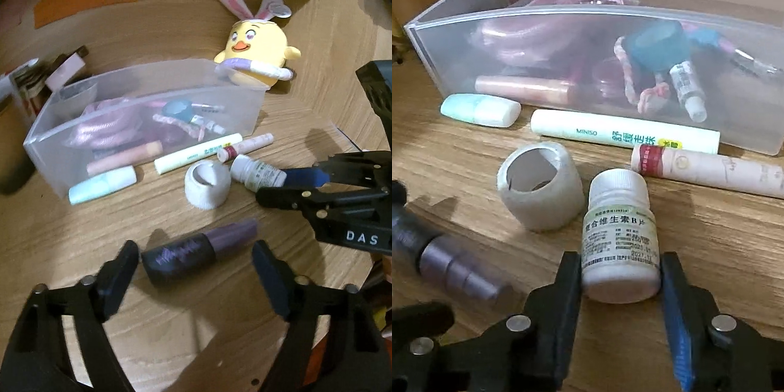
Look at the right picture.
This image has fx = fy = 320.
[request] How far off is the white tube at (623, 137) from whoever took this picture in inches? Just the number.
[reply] 6.6
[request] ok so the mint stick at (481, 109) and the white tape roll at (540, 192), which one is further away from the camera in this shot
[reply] mint stick
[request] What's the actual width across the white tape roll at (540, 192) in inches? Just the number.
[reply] 1.4
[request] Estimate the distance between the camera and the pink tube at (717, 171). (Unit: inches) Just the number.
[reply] 5.6
